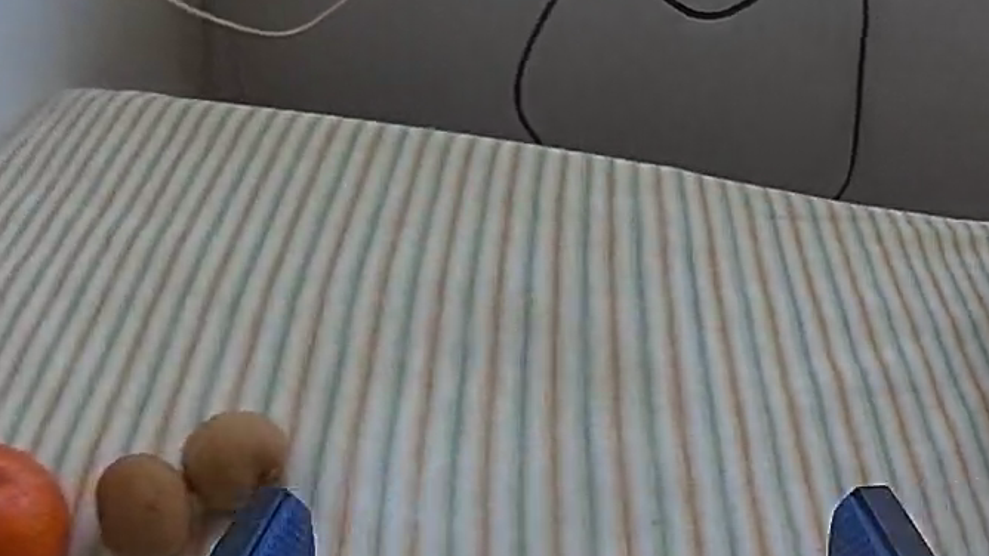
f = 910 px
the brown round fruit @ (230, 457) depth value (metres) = 0.209
